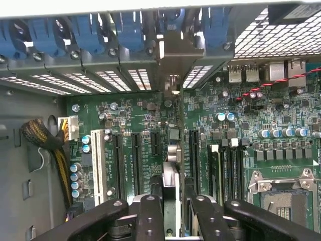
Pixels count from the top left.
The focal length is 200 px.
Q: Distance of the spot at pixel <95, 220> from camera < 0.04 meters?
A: no
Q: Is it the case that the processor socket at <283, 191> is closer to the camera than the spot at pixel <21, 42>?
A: no
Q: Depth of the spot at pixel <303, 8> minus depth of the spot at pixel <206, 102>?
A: approx. -0.142 meters
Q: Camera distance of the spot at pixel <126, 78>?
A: approx. 0.145 meters
